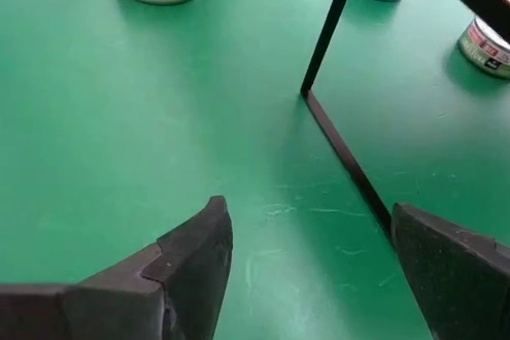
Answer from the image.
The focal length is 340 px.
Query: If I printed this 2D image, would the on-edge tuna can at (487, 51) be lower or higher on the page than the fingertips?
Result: higher
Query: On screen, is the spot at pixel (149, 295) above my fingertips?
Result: no
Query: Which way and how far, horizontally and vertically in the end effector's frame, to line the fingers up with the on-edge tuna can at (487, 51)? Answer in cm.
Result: right 20.5, then up 3.6
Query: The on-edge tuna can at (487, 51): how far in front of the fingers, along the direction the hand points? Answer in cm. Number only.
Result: 27.6
